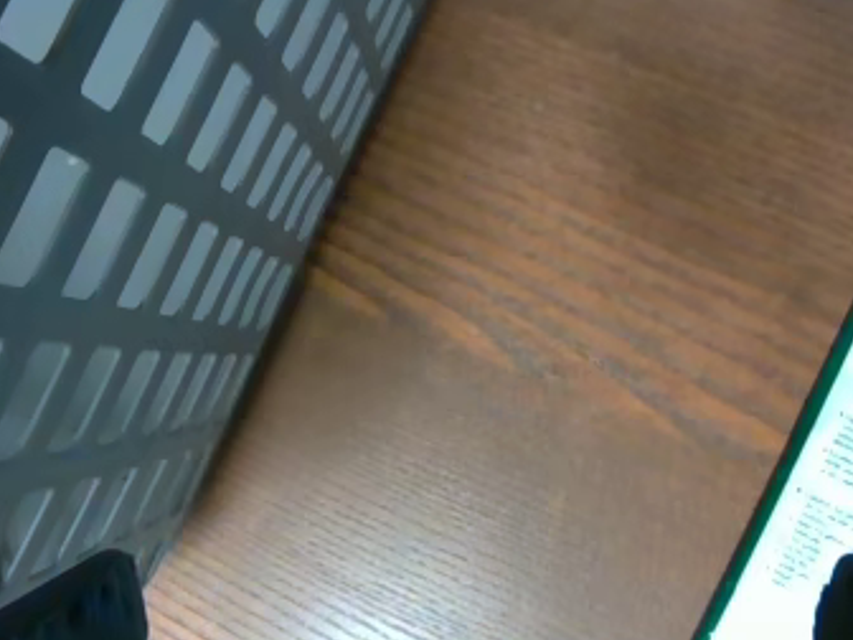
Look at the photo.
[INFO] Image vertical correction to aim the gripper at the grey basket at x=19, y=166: Up
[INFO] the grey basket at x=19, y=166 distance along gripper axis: 2.3 inches
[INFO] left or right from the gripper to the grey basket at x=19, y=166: Left
